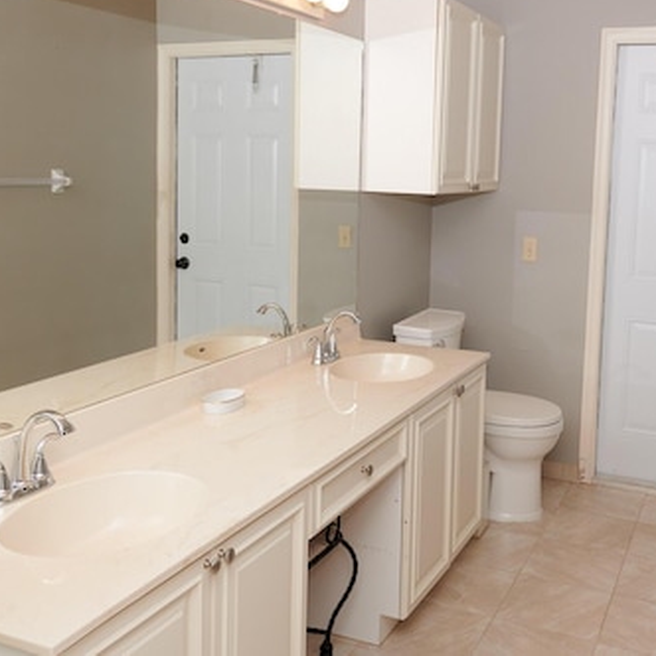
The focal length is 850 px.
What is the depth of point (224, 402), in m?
2.301
